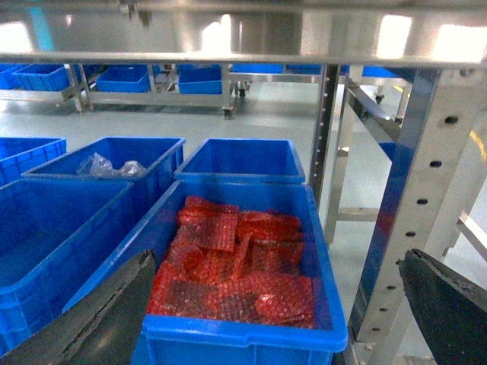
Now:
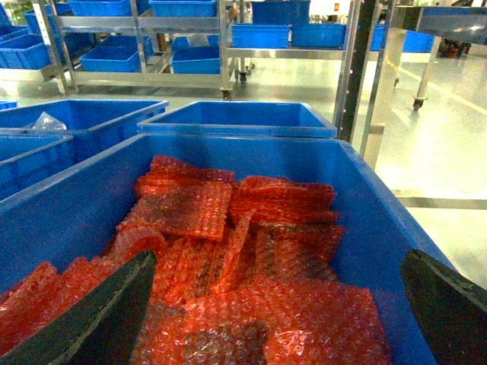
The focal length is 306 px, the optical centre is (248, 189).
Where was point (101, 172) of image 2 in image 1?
[162, 212]
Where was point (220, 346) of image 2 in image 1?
[235, 302]
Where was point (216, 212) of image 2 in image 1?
[229, 235]
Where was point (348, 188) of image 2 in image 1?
[306, 221]
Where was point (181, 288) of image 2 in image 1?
[214, 277]
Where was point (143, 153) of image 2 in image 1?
[180, 194]
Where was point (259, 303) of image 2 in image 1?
[253, 283]
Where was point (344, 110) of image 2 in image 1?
[317, 152]
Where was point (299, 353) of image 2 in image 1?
[270, 303]
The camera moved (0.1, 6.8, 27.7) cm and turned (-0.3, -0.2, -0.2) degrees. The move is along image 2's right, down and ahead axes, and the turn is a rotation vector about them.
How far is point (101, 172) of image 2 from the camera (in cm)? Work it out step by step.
In image 1: (162, 212)
Lens distortion: small
Corrected for the turn = (162, 212) rotated by (0.3, 0.2, 0.2) degrees = (163, 210)
Disparity in x = 163 - 101 = 62 px
Pixels from centre = 163 - 248 = -85 px
Depth = (focal length × move right - pixels from centre × move ahead) / disparity = (306 × 0.1 - (-85) × 27.7) / 62 = (30.6 - (-2354.5)) / 62 = 2385.1 / 62 = 38.5 cm
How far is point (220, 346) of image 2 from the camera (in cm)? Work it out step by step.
In image 1: (235, 302)
Lens distortion: small
Corrected for the turn = (235, 302) rotated by (0.3, 0.2, 0.2) degrees = (236, 300)
Disparity in y = 300 - 346 = -46 px
Pixels from centre = 300 - 189 = 111 px
Depth = (focal length × move down - pixels from centre × move ahead) / disparity = (306 × 6.8 - 111 × 27.7) / (-46) = (2080.8 - 3074.7) / (-46) = -993.9 / (-46) = 21.6 cm
